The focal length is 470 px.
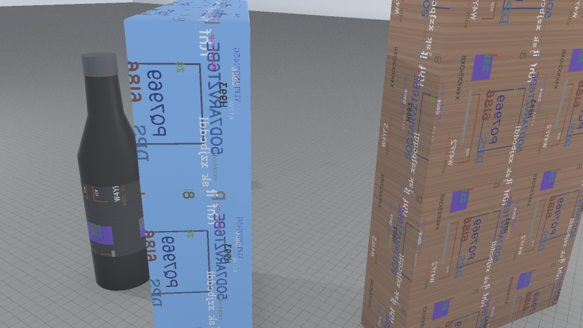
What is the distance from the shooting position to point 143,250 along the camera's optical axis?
480mm

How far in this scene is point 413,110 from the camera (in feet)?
1.09

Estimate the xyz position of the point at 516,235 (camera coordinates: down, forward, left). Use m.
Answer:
(0.061, 0.403, -0.192)

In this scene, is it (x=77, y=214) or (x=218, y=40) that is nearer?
(x=218, y=40)

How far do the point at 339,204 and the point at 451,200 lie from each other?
0.33m

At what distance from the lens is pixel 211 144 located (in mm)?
239

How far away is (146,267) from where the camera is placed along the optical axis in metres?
0.49

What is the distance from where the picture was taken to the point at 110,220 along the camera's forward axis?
45.0cm

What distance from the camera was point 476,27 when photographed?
304 mm

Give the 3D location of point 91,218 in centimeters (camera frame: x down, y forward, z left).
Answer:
(5.2, 45.4, 19.2)

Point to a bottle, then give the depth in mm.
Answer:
(111, 179), 435 mm

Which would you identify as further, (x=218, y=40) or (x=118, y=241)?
(x=118, y=241)

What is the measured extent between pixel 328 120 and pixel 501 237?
0.71 metres

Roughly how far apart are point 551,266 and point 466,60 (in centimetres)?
25.0

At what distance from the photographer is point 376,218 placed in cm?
39.3

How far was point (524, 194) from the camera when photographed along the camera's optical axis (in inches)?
15.27

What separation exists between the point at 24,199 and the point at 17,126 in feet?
1.27

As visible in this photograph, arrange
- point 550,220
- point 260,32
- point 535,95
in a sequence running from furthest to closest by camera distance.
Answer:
point 260,32
point 550,220
point 535,95
